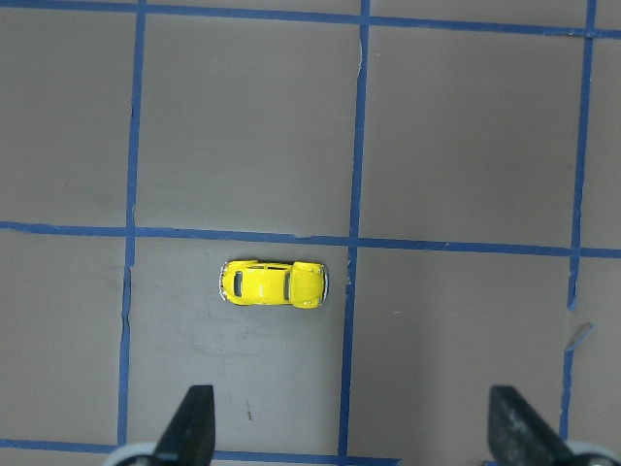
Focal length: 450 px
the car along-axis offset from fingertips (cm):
30.1
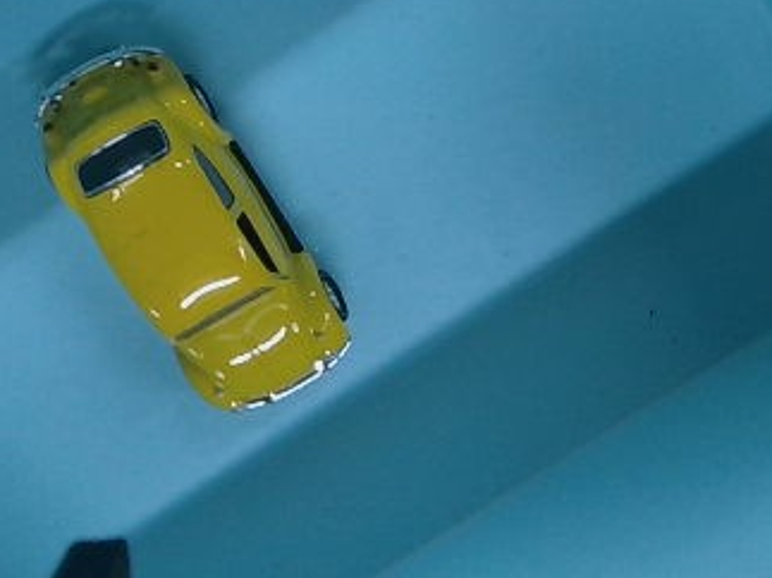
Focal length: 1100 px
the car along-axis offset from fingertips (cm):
11.7
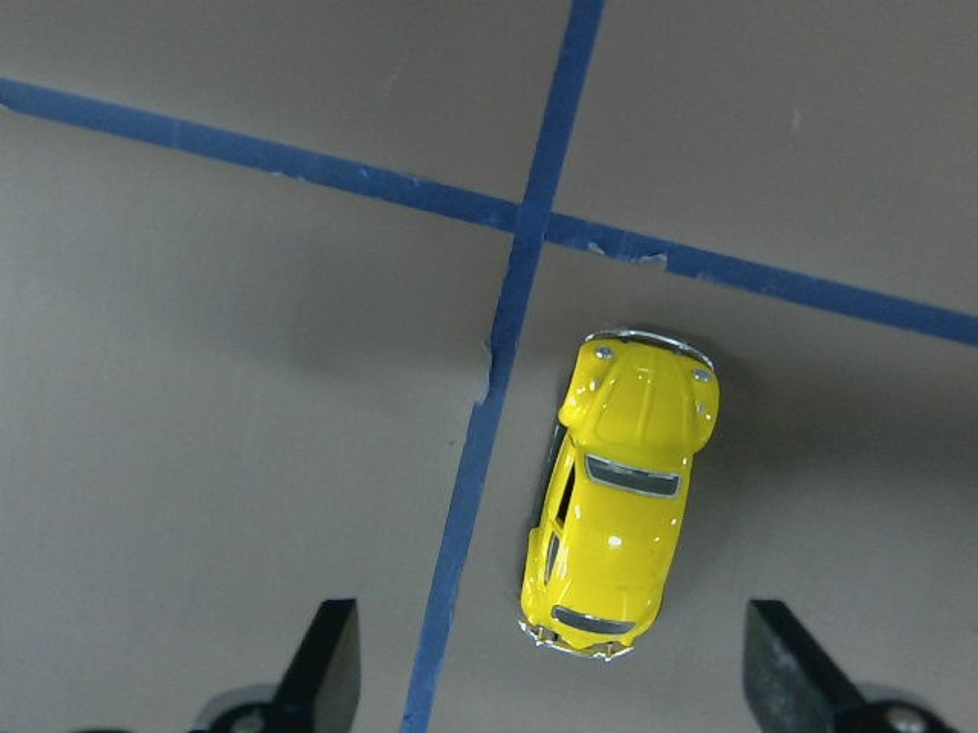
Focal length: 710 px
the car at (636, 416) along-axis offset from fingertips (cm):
5.7
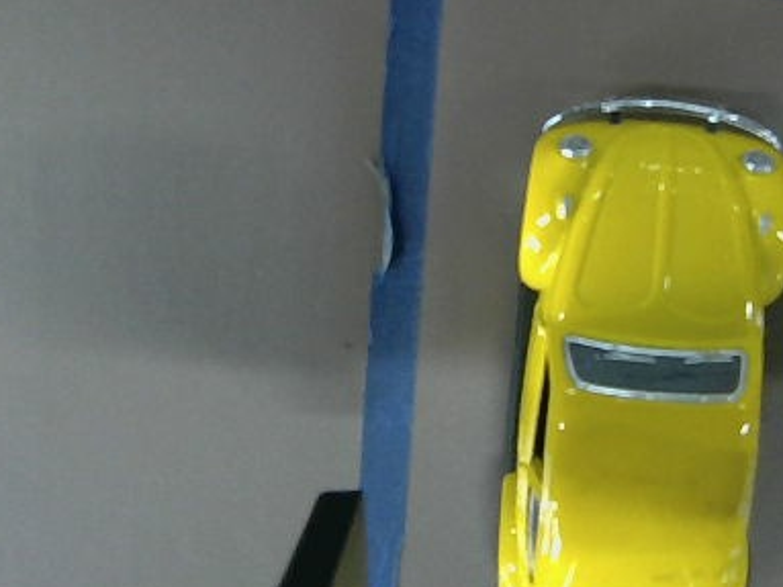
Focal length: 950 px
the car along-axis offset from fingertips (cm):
0.6
